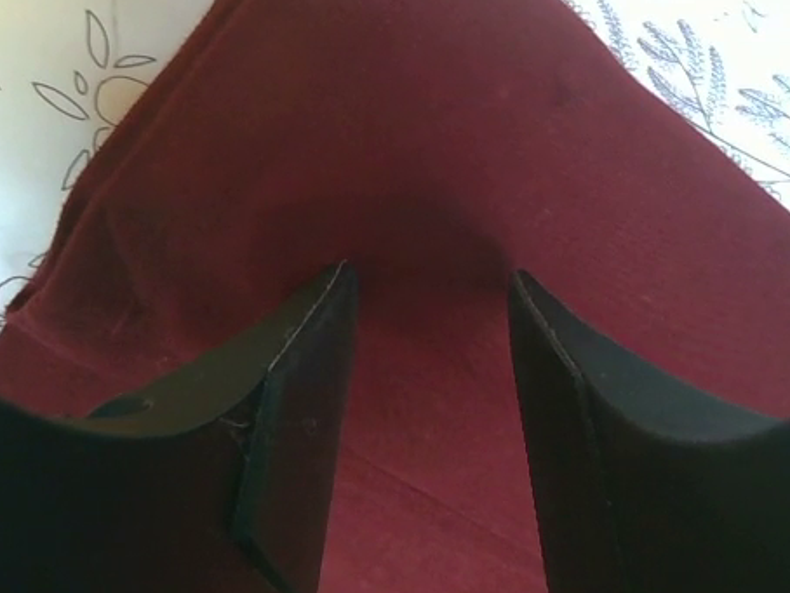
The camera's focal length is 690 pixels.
Q: What's the lateral misalignment of the maroon cloth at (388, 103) relative to the jaws?
A: 0.7 cm to the left
